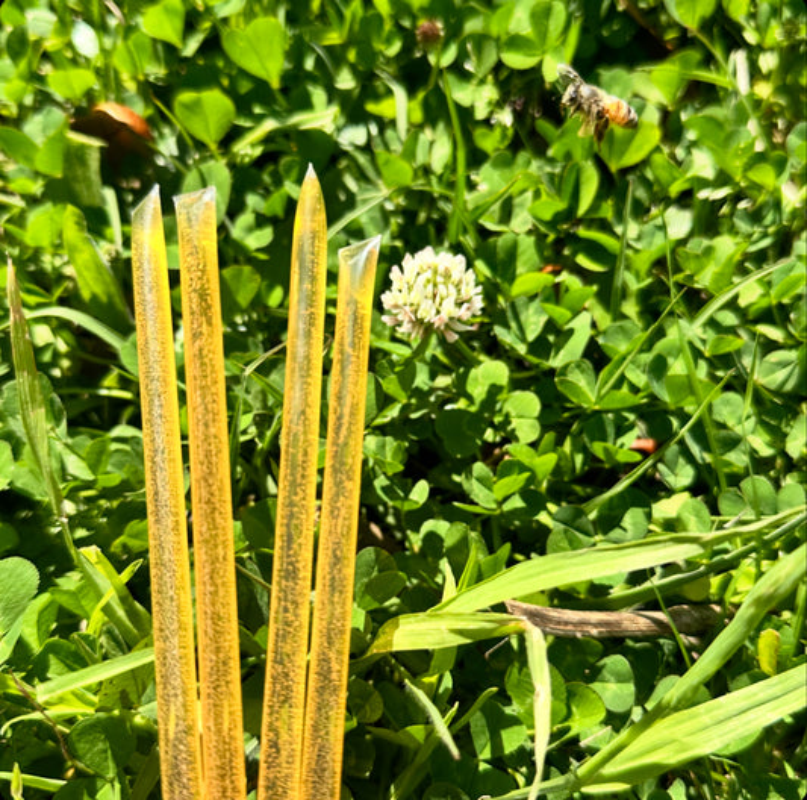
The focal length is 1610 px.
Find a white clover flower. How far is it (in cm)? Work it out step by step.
Location: (432, 294)
Edges: (382, 300), (480, 290)
Size in pixels = sqrt((480 - 382)**2 + (300 - 290)**2) = 99 px
True size ~ 2.1 cm
Depth = focal length * true size / size in pixels = 1610 * 2.1 / 99 = 34.2 cm
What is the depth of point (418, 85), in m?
0.385
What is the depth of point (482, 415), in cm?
34.0
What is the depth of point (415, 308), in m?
0.340
